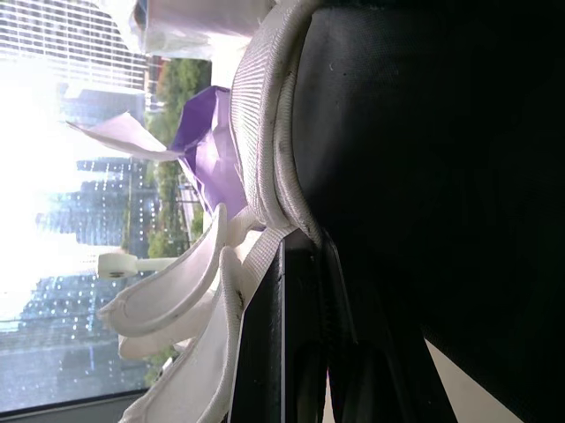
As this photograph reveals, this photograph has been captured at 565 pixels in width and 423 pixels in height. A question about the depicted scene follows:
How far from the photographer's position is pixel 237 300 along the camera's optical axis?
3.89 inches

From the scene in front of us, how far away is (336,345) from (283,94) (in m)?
0.054

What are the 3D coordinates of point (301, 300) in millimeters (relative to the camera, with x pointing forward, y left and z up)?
(65, -3, -16)

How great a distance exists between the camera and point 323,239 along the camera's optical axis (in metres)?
0.084

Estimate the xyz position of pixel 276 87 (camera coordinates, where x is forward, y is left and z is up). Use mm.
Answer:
(78, 2, 28)

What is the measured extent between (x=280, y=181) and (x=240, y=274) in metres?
0.036

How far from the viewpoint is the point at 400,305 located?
0.070m

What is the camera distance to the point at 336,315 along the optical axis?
64 mm

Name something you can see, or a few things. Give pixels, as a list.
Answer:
- footbed (423, 132)

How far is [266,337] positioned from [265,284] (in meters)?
0.014

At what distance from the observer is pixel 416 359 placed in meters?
0.061

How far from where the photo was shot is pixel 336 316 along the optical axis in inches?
2.52

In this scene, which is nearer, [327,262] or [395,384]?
[395,384]

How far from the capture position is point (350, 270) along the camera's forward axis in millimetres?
71

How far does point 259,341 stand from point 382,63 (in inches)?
3.10

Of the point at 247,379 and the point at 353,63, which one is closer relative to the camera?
the point at 247,379

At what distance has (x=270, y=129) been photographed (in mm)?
79
